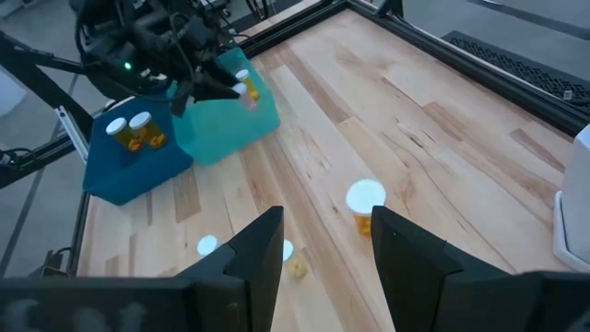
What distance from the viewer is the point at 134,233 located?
1.653 ft

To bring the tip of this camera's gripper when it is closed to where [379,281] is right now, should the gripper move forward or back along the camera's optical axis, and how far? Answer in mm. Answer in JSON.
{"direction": "forward", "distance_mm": 230}

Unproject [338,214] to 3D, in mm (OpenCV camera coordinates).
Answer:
(57, 61, 410)

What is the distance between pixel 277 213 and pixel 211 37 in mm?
493

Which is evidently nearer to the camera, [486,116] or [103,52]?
[103,52]

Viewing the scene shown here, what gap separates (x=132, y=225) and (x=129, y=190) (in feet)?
0.217

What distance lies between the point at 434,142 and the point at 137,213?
1.667 feet

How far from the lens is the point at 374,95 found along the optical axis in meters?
0.540

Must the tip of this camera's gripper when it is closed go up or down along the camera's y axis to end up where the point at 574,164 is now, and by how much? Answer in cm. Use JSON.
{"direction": "up", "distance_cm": 2.3}

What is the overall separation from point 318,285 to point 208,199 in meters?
0.243

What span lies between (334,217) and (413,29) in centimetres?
44.6

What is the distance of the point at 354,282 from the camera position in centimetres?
34.7

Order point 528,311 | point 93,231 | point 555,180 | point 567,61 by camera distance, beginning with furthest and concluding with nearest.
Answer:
point 567,61
point 93,231
point 555,180
point 528,311

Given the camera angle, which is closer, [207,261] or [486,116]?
[207,261]

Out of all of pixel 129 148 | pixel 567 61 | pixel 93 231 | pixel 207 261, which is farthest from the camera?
pixel 567 61

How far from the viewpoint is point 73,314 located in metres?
0.039

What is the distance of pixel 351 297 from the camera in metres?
0.337

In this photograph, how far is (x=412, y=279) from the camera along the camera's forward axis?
74 millimetres

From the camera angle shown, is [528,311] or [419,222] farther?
[419,222]

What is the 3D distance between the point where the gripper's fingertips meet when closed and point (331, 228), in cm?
29.9

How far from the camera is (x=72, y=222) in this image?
0.627 meters

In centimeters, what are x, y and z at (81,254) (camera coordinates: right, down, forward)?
(-37.1, 14.6, 51.1)

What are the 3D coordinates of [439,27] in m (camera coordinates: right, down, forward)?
(1.134, -1.141, 2.381)

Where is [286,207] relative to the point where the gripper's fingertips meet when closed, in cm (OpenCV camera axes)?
(-2.7, 3.8, 33.4)

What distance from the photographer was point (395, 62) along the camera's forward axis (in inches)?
22.98

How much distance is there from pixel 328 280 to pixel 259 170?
22.5 centimetres

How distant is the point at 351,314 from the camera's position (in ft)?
1.068
